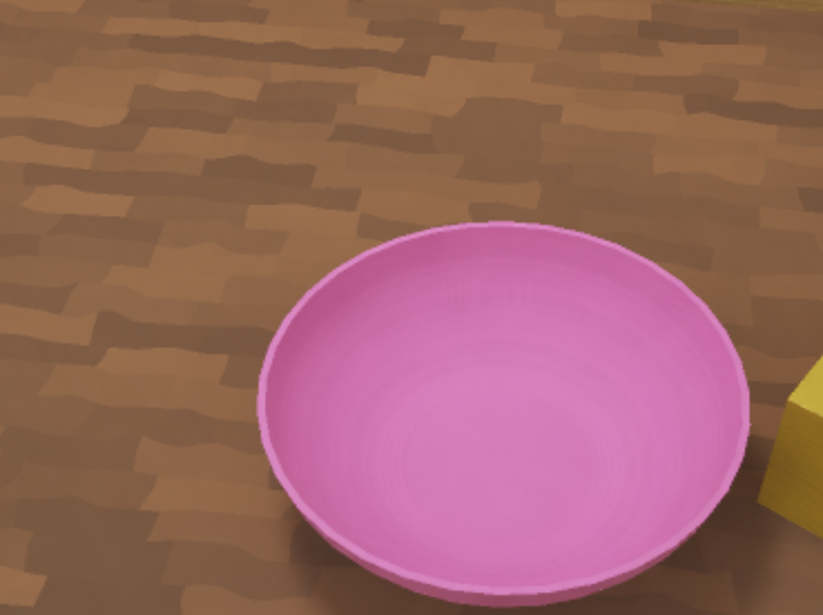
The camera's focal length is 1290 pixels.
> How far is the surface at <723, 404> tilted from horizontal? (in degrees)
Approximately 67°.
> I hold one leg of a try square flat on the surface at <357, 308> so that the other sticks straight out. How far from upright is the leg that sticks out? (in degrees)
Approximately 60°.
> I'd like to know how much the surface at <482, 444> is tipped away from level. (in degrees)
Approximately 0°.
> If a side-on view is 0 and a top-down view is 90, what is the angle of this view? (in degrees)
Approximately 45°.
